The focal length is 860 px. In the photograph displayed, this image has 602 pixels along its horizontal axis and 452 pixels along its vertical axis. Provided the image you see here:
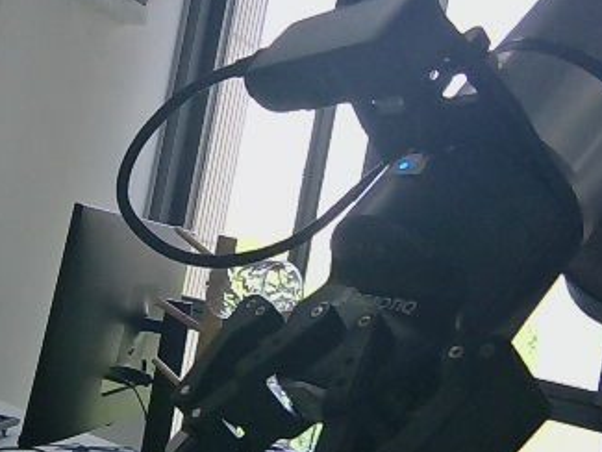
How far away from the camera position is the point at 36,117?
2.611 meters

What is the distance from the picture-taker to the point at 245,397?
309mm

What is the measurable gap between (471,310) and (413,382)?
29 mm

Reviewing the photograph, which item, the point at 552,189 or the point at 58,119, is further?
the point at 58,119

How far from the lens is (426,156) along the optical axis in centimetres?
30.7

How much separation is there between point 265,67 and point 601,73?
13.3 cm

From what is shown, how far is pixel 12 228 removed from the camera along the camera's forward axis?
258.1cm

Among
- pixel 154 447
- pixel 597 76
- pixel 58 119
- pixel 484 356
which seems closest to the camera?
pixel 484 356

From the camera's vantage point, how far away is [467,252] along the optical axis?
0.947 feet

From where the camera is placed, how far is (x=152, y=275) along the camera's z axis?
1.334 meters

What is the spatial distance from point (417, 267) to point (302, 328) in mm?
47

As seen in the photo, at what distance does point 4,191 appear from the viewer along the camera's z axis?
2527 mm

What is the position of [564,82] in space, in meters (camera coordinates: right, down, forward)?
(0.098, -0.054, 0.337)

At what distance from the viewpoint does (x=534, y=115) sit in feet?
1.069

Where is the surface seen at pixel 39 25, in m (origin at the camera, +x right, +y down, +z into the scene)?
(-0.798, -0.617, 2.574)

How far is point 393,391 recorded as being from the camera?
0.271 metres

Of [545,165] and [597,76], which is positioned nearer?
[545,165]

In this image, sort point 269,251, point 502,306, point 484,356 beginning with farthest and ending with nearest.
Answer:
point 269,251
point 502,306
point 484,356

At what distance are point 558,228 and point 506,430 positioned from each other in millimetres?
78

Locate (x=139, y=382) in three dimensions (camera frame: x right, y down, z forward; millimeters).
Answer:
(-256, 250, 1351)

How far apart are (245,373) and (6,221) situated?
2.410 meters

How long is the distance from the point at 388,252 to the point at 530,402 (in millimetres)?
68

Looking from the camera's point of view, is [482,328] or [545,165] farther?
[545,165]
